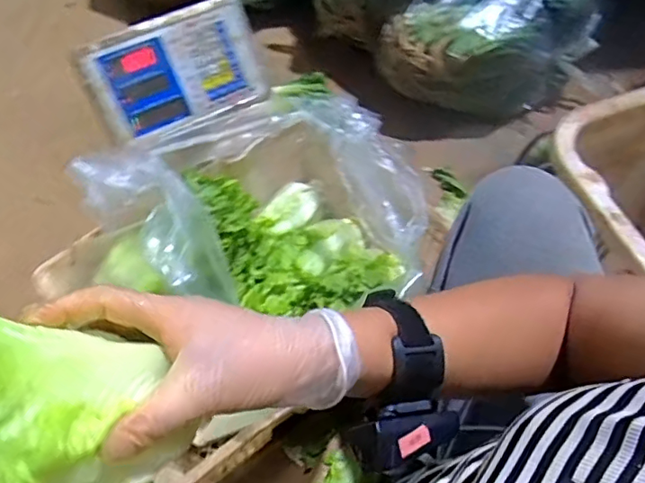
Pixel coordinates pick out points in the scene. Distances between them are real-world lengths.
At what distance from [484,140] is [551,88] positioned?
7.76 inches

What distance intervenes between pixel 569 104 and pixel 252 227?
839mm

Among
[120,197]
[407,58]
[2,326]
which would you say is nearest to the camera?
[2,326]

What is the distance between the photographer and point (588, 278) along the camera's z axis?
39.3 centimetres

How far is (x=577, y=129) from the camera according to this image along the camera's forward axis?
27.40 inches

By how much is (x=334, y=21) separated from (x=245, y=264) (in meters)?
0.727

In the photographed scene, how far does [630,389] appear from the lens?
0.274 m

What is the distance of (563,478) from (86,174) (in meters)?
0.463

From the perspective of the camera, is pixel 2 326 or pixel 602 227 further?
pixel 602 227

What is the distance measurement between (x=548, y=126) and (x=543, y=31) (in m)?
0.239

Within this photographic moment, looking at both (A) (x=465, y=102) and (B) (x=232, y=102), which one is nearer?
(B) (x=232, y=102)

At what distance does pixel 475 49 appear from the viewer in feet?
3.365

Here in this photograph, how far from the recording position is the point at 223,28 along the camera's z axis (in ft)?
2.549

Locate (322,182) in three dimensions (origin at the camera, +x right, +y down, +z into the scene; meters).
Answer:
(0.000, -0.095, 0.888)

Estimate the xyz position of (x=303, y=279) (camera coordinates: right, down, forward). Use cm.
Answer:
(-2.6, 5.2, 75.6)

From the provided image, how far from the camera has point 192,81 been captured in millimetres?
771

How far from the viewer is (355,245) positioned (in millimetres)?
823

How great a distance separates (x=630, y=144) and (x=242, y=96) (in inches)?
22.12

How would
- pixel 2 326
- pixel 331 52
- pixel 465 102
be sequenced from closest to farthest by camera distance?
pixel 2 326 → pixel 465 102 → pixel 331 52

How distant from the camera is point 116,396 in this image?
0.270 m

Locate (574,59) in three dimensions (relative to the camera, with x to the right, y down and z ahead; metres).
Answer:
(0.528, -0.380, 1.162)

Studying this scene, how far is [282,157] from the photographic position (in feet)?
2.913

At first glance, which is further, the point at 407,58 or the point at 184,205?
the point at 407,58
